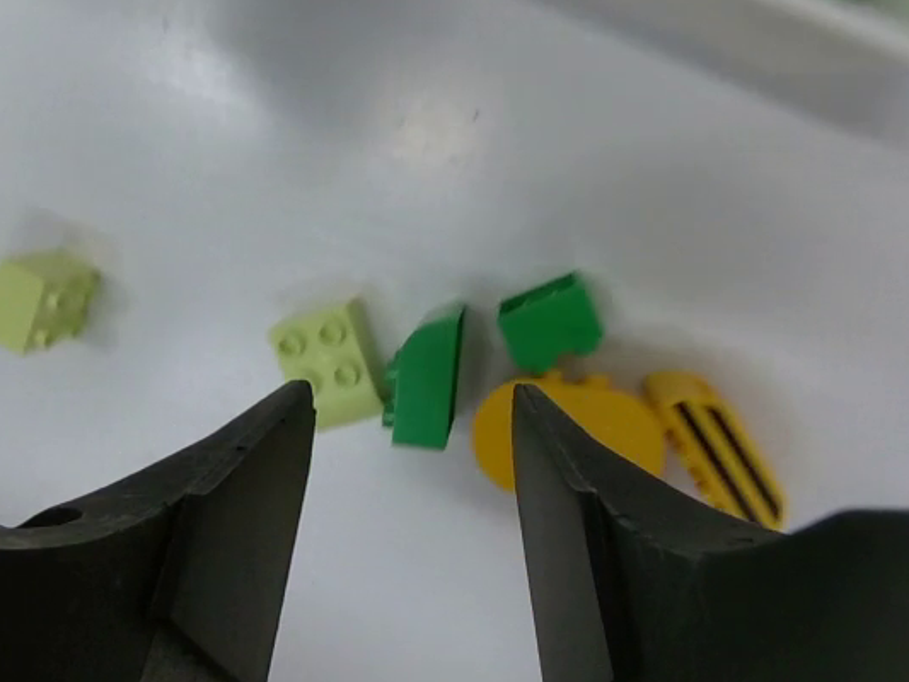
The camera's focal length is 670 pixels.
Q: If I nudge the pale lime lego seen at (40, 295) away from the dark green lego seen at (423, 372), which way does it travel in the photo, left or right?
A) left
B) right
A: A) left
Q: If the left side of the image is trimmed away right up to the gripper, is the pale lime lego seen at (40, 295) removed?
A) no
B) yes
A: B) yes
